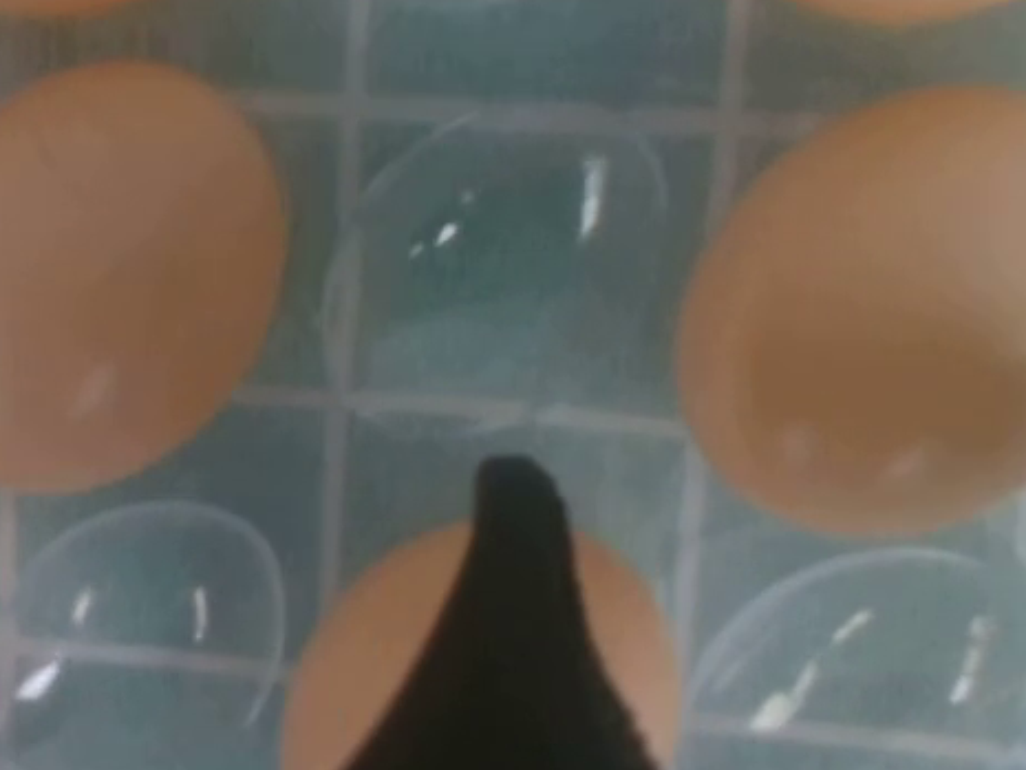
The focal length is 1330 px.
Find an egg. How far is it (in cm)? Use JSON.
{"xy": [881, 334], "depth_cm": 14.1}
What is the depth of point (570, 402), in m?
0.18
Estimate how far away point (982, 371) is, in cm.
14.0
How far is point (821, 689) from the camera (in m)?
0.18
